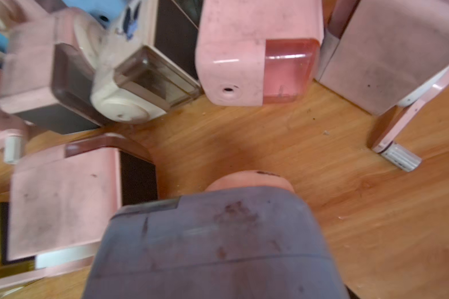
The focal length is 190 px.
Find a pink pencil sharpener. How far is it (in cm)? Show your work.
Location: (260, 36)
Endpoints: (195, 51), (318, 51)
Apparent size = 318 − 195 = 123 px
Real size ≈ 7.6 cm
Distance = focal length × real size / apparent size = 190 × 7.6 / 123 = 11.7 cm
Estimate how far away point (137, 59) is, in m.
0.117
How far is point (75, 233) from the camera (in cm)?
11.3
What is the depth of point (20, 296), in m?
0.166
